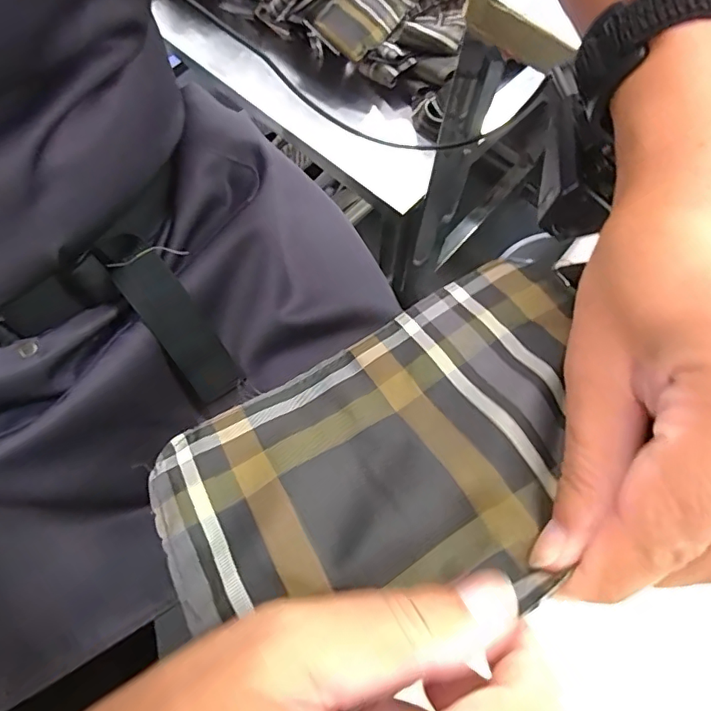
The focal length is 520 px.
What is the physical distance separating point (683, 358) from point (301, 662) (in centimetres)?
11.9

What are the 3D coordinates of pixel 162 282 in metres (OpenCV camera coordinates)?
(-0.121, -0.046, 0.323)

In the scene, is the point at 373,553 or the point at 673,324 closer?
the point at 673,324

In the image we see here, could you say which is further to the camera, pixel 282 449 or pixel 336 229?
pixel 336 229

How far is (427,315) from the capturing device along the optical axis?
0.237m

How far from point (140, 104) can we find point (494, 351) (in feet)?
0.902

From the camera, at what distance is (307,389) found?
23.3cm

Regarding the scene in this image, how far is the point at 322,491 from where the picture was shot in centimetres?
19.8

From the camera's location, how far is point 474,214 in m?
1.012

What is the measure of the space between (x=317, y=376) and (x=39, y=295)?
20.2cm

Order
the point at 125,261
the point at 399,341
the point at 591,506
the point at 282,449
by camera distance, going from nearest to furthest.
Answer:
the point at 591,506, the point at 282,449, the point at 399,341, the point at 125,261

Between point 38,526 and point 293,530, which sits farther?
point 38,526

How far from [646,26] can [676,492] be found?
0.505 feet

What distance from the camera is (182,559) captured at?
0.189 meters

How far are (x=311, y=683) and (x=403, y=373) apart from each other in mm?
123

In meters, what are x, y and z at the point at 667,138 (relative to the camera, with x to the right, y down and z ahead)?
(0.096, -0.067, 0.159)

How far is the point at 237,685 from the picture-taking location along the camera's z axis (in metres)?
0.122

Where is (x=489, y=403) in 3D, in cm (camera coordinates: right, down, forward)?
(5.2, 1.8, 20.5)

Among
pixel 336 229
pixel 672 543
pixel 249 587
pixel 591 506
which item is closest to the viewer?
pixel 672 543

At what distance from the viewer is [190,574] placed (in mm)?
186

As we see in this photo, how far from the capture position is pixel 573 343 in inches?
6.66

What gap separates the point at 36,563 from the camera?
347mm

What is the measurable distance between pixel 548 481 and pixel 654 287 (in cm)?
7.8
